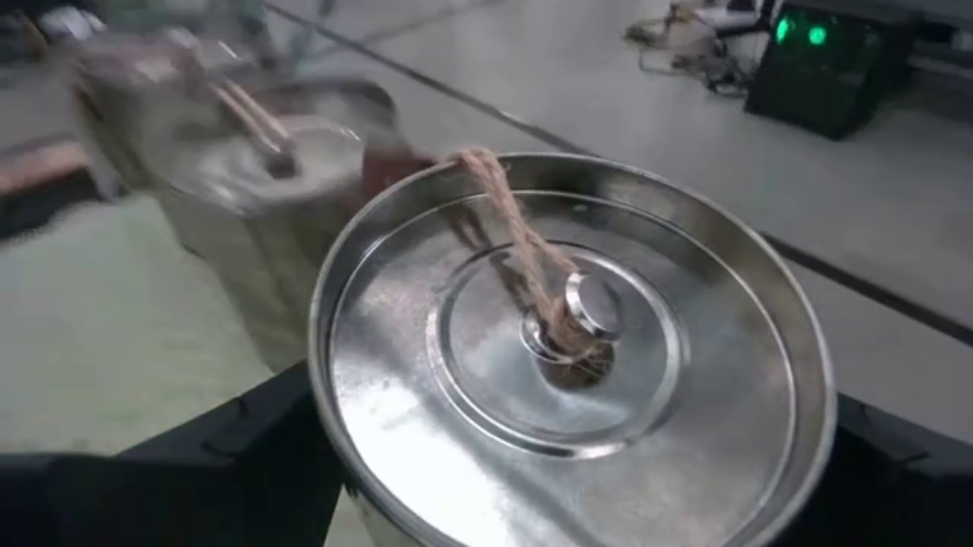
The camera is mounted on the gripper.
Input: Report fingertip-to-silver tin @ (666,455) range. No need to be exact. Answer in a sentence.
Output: The separation between the fingertips and the silver tin @ (666,455) measures 4 cm.
